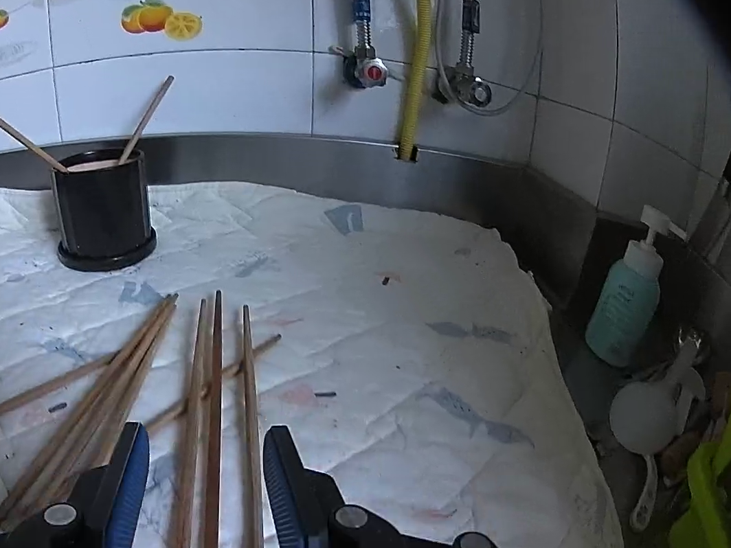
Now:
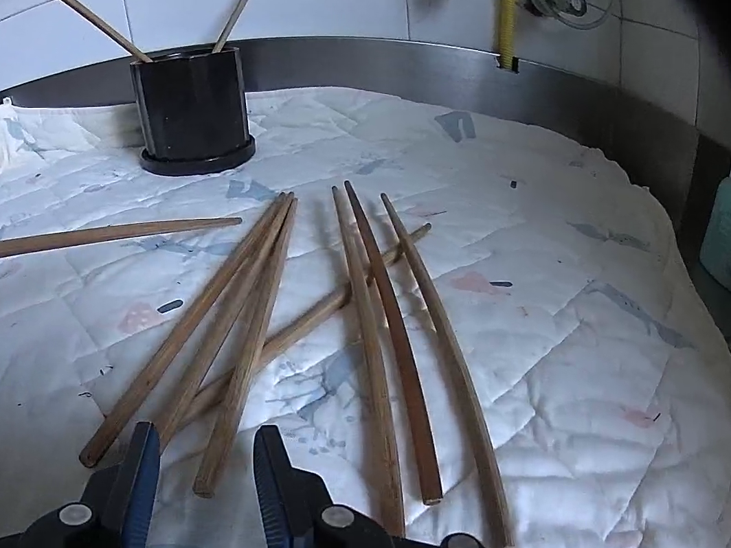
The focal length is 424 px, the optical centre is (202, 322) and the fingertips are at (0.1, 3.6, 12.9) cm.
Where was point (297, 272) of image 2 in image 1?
[155, 383]
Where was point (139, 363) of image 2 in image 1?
[32, 453]
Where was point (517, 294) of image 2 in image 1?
[336, 405]
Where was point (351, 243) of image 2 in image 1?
[199, 360]
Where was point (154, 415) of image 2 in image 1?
[38, 494]
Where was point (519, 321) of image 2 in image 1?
[327, 431]
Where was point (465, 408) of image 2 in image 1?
[250, 504]
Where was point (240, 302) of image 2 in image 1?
[106, 409]
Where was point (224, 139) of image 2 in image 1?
[125, 240]
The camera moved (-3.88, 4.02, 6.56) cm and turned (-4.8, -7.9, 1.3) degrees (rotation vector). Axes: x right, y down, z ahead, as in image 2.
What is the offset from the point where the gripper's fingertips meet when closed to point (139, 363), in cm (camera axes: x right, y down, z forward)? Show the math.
Same point in image 1: (32, 453)
Lens distortion: too large to triangulate
Depth ≈ 16.8 cm
Right of the camera = (x - centre x) · depth / focal length = (139 - 202) · 16.8 / 424 = -2.5 cm
Down from the camera = (y - centre y) · depth / focal length = (363 - 322) · 16.8 / 424 = 1.6 cm
From the fingertips = (right, down, depth) - fingertips = (-2.5, 1.6, 16.8) - (0.1, 3.6, 12.9) = (-2.6, -2.0, 3.9) cm
Between the fingers? no
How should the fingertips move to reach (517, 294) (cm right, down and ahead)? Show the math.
Same point in image 1: (336, 405)
Lens distortion: too large to triangulate
Depth ≈ 16.2 cm
Right of the camera ≈ 15.1 cm
Down from the camera ≈ -1.4 cm
From the fingertips = (right, down, depth) - fingertips = (15.1, -1.4, 16.2) - (0.1, 3.6, 12.9) = (15.0, -5.0, 3.3) cm
Between the fingers? no
